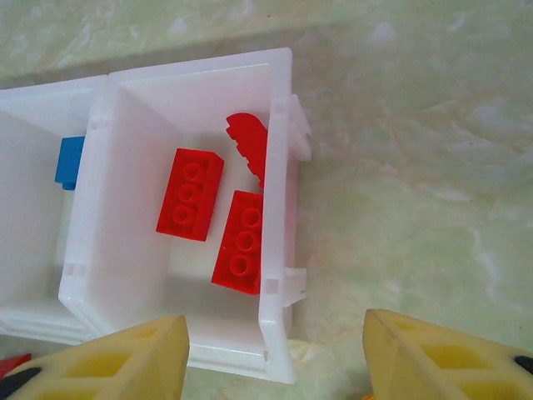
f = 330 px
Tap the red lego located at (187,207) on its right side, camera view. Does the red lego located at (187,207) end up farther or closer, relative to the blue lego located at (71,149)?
closer
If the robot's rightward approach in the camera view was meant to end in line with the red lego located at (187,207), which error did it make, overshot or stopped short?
overshot
